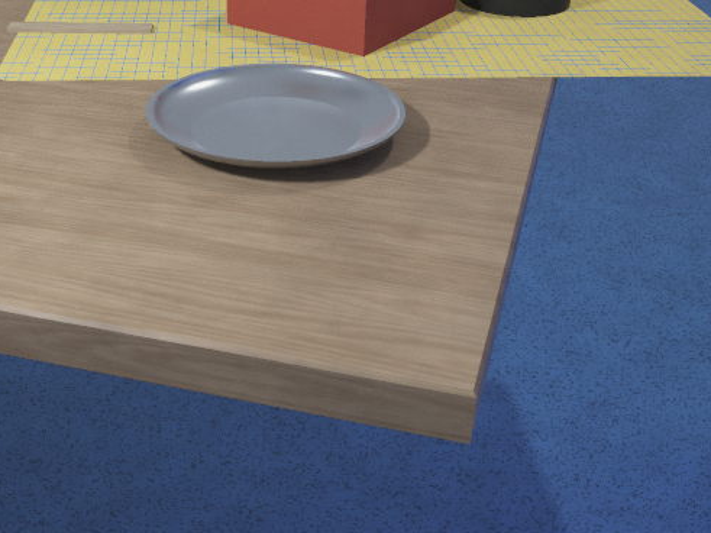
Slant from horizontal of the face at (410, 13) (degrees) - 90°
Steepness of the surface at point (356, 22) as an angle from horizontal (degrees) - 90°
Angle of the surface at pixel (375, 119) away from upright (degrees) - 67°
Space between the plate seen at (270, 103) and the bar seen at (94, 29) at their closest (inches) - 5.4 inches
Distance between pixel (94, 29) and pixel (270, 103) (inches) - 8.2 inches
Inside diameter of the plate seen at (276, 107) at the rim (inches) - 6.2 inches
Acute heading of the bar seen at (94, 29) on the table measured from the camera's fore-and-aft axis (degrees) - 85°
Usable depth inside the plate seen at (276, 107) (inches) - 0.6 inches
